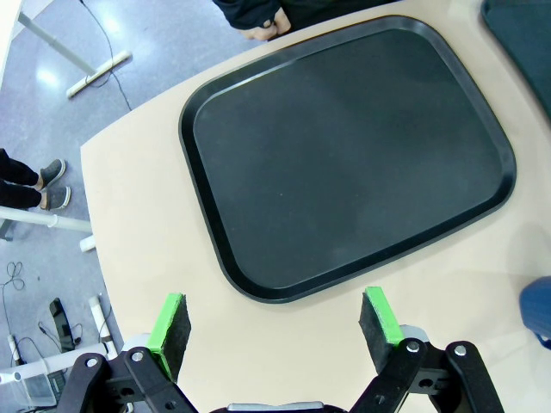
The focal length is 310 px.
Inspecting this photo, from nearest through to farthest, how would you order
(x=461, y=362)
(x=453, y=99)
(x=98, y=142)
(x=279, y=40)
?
(x=461, y=362)
(x=453, y=99)
(x=279, y=40)
(x=98, y=142)

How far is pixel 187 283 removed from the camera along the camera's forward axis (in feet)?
1.077

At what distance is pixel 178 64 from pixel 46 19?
1.931m

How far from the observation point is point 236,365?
1.001 feet

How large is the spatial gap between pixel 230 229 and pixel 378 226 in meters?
0.152

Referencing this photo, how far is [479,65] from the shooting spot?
30.6 centimetres

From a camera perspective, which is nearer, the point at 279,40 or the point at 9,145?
the point at 279,40

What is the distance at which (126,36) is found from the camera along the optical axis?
61.65 inches

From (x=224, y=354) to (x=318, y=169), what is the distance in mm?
221

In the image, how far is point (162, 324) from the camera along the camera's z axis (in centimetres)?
11.1

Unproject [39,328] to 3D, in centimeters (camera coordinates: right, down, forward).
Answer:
(-139.4, 68.7, 137.6)

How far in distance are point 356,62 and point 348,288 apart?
25.6 centimetres

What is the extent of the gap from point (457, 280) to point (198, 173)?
30.1 centimetres

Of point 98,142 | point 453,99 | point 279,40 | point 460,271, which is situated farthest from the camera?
point 98,142

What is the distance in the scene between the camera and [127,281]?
13.46 inches

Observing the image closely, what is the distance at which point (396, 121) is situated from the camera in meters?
0.312

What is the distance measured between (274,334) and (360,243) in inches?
5.00

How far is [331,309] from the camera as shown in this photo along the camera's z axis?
0.978 ft

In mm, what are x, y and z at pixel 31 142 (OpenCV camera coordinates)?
(-1644, -472, 1614)

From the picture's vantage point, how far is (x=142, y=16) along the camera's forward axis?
1.568 meters

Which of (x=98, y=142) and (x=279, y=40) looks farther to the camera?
(x=98, y=142)

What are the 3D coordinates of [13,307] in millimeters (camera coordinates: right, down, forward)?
(-1705, 623, 1444)
